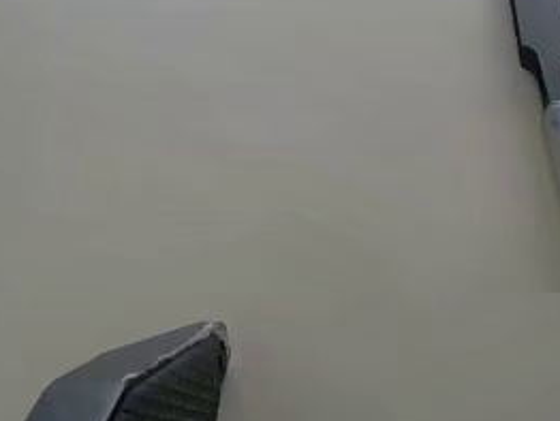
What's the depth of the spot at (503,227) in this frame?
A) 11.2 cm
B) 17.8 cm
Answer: A
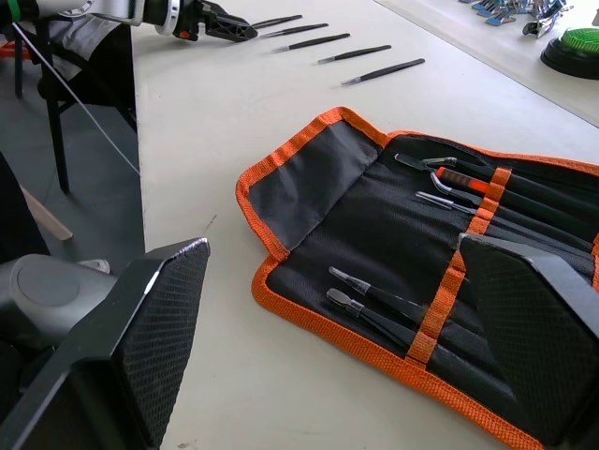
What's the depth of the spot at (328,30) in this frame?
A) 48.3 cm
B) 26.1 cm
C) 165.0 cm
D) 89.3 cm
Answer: A
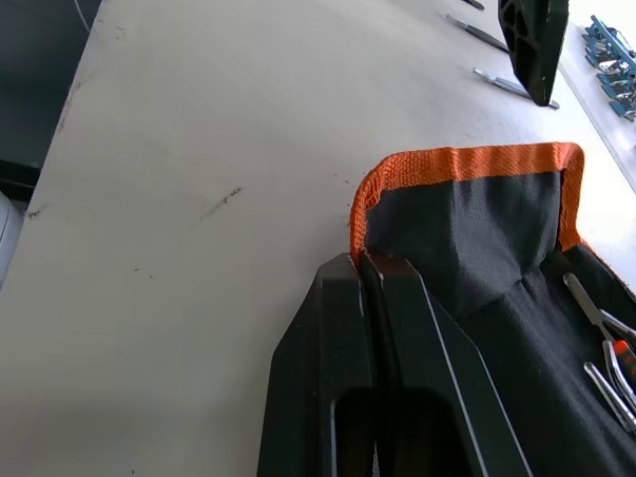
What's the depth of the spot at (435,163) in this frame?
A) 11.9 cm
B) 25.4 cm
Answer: A
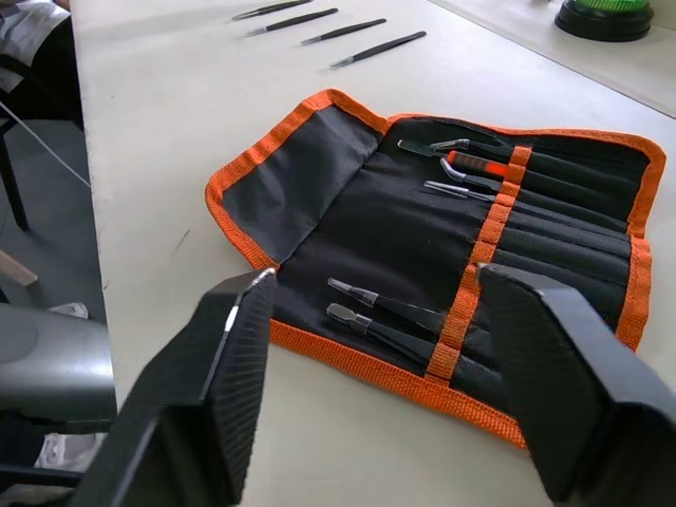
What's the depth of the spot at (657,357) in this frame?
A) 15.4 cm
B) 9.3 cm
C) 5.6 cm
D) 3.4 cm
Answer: A
